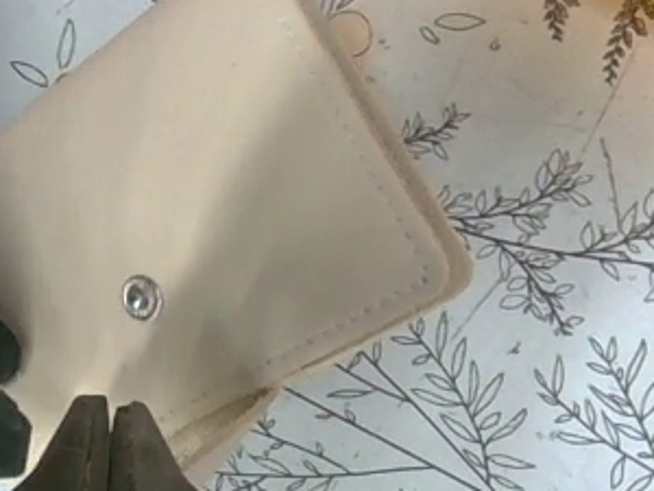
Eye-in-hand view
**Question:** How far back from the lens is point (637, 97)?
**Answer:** 19.8 centimeters

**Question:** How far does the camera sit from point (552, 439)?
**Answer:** 19.5 centimeters

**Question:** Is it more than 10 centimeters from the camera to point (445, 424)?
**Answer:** yes

